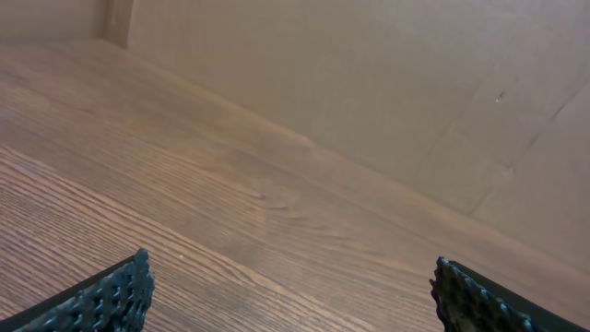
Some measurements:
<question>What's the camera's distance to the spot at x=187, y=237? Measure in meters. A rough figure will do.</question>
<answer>About 0.30 m</answer>
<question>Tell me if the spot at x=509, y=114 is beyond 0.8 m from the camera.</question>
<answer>Nope</answer>
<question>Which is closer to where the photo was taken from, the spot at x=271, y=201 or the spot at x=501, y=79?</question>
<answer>The spot at x=271, y=201</answer>
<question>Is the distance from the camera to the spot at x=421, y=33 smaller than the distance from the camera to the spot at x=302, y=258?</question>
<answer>Nope</answer>
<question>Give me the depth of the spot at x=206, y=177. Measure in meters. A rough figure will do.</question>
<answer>About 0.39 m</answer>
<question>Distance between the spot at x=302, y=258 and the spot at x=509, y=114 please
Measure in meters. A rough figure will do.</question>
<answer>About 0.47 m</answer>
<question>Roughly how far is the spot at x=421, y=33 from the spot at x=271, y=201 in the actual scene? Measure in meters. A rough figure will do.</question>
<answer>About 0.39 m</answer>
